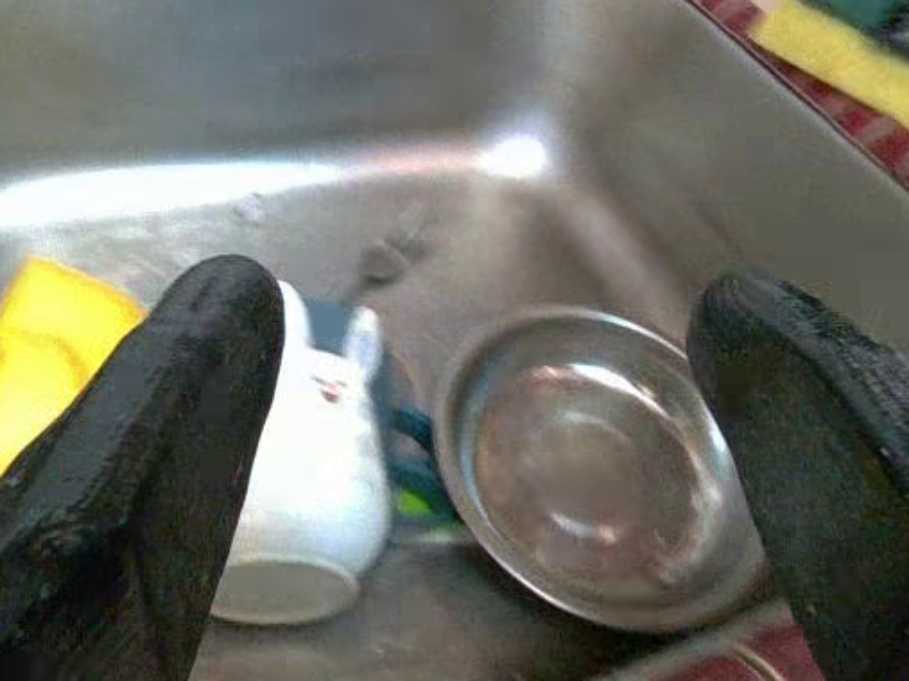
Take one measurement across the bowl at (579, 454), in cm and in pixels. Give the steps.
Physical size ≈ 14.0 cm
Endpoints: (514, 319), (665, 632)
Apparent size = √((665 - 514)² + (632 - 319)²) = 348 px
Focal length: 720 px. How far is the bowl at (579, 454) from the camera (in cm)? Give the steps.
Depth = focal length · physical size / apparent size = 720 · 14.0 / 348 = 29.0 cm
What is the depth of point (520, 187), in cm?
44.7
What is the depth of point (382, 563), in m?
0.28
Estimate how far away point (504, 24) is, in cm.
38.7
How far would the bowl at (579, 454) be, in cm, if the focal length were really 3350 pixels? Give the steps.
Depth = focal length · physical size / apparent size = 3350 · 14.0 / 348 = 134.8 cm
